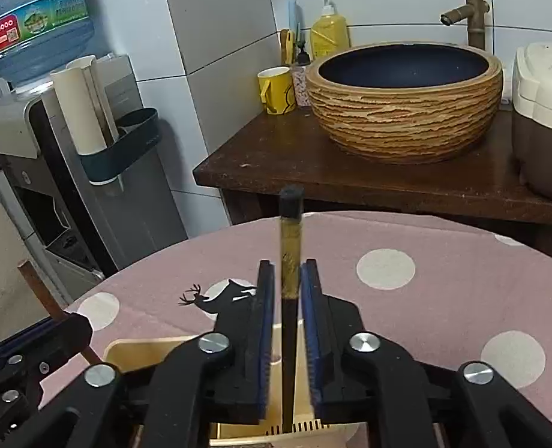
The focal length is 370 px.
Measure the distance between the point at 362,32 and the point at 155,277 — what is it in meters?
0.761

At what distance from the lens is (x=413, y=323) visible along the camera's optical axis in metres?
0.355

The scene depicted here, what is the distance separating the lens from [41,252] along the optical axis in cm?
90.4

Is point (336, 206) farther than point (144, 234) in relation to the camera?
No

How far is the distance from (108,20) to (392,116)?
639mm

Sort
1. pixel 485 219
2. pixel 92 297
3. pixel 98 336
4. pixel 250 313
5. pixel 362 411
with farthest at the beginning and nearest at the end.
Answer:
pixel 485 219, pixel 92 297, pixel 98 336, pixel 250 313, pixel 362 411

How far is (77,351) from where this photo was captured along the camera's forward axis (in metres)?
0.147

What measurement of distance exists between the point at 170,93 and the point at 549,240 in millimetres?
783

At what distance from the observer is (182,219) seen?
0.978m

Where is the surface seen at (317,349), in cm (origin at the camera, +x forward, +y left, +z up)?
(8.4, -1.0, -3.0)

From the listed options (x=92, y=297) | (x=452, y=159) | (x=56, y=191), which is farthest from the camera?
(x=56, y=191)

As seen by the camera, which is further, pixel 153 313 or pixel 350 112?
pixel 350 112

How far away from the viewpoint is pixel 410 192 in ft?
1.753

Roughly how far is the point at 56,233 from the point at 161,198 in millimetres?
334

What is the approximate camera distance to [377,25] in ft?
2.629

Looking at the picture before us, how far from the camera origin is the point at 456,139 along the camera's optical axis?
0.528m

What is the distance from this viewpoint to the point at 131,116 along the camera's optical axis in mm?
734

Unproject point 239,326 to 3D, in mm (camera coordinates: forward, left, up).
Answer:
(93, 9, -27)

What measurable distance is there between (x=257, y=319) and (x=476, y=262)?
0.388m

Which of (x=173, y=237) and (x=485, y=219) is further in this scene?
(x=173, y=237)

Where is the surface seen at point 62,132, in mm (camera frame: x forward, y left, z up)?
(603, 410, 162)

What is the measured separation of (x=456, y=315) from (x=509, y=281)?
0.083 metres

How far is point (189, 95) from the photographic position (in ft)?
2.313
